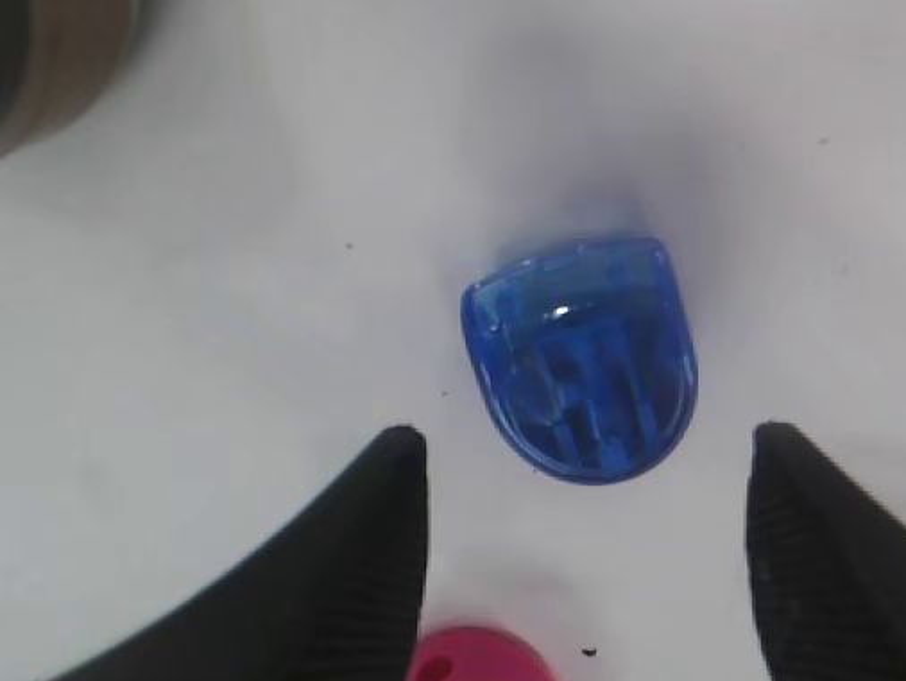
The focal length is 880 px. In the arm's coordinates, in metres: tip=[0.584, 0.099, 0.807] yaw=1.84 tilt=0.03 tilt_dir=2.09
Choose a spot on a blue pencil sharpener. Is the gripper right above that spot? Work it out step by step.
Blue pencil sharpener: pixel (579, 343)
Spot straight below the gripper: (584, 392)
Offset right in the image ≈ -0.001 m
Offset up in the image ≈ 0.009 m
Image right, in the arm's axes = (cos(yaw), sin(yaw)) = (cos(1.84), sin(1.84)) = (-0.266, 0.964)
Image up, in the arm's axes = (-sin(yaw), cos(yaw)) = (-0.964, -0.266)
Move = offset right × image right + offset up × image up = -0.001 × (-0.266, 0.964) + 0.009 × (-0.964, -0.266) = (-0.008, -0.003) m
New position = tip + move = (0.584, 0.099) + (-0.008, -0.003) = (0.576, 0.096) m
Distance to move = √((-0.008)² + (-0.003)²) = 0.009 m
Lined up (within 0.02 m)? 0.009 < 0.02, so yes
